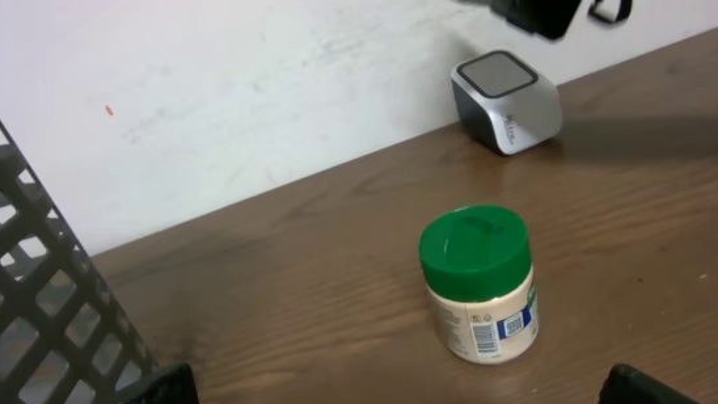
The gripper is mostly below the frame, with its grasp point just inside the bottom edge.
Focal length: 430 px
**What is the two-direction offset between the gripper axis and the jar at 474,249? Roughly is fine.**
In the gripper's frame, pointing the fingers straight at the jar at 474,249 calls for a shift of 5 centimeters to the right and 4 centimeters down.

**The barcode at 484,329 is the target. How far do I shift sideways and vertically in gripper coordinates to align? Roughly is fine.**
You'd move 5 centimeters to the right and 9 centimeters down.

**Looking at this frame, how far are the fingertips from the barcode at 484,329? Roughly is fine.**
17 centimeters.

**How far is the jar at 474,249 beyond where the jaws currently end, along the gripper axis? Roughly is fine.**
15 centimeters forward.

